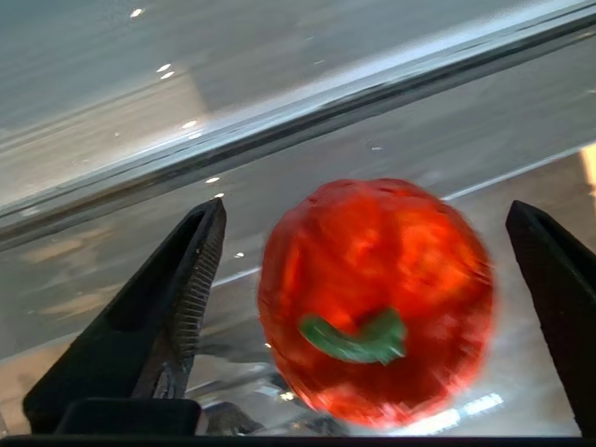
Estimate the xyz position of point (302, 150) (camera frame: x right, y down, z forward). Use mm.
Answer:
(3, -39, 217)

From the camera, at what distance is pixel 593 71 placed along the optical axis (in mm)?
204

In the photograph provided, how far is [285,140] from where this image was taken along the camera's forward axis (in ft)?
0.712

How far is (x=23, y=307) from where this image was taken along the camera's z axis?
23.5cm

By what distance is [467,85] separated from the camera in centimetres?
20.8

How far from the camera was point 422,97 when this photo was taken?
0.689ft

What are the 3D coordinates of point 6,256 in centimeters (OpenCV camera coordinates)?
(-15.9, 1.8, 23.3)

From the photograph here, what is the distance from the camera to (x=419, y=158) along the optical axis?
213 millimetres

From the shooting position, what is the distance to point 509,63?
0.677ft

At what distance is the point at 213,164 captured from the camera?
0.221m

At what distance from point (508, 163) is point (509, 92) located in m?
0.039

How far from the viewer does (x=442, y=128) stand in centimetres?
21.1

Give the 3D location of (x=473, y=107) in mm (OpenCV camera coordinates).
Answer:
(95, -63, 209)

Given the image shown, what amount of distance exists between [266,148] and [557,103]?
162 mm

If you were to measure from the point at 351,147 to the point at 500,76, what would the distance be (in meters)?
0.090

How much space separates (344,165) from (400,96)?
4.7cm
